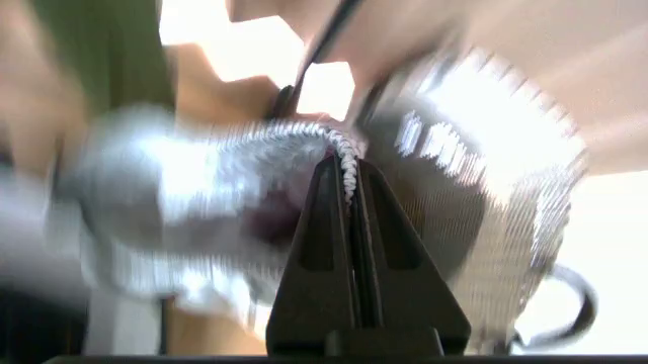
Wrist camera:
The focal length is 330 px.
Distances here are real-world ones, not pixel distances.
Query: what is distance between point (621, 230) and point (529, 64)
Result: 0.483 m
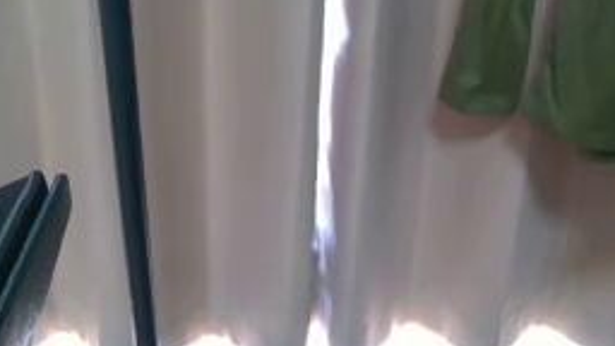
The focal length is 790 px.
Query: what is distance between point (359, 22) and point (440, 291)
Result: 0.385 m
